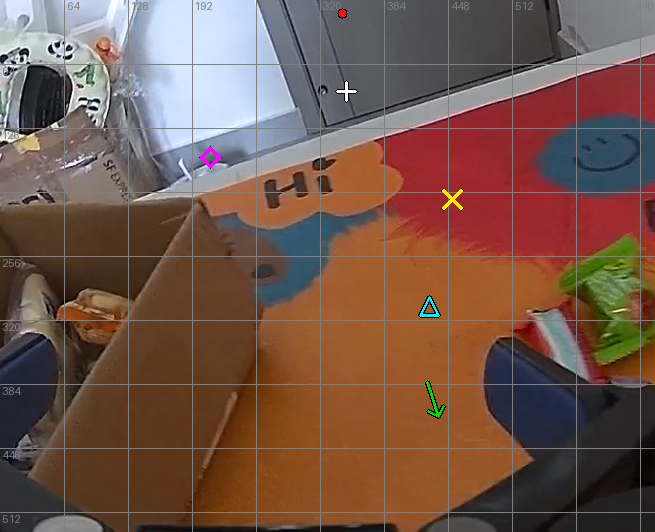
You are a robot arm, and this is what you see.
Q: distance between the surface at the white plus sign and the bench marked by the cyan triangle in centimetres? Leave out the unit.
174
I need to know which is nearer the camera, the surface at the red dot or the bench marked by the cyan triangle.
bench marked by the cyan triangle
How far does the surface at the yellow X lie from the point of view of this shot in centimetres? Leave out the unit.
43
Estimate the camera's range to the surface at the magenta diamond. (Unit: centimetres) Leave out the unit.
209
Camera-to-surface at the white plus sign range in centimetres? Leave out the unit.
202
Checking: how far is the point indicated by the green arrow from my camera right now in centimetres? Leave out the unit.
31
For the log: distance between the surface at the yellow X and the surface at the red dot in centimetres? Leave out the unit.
159
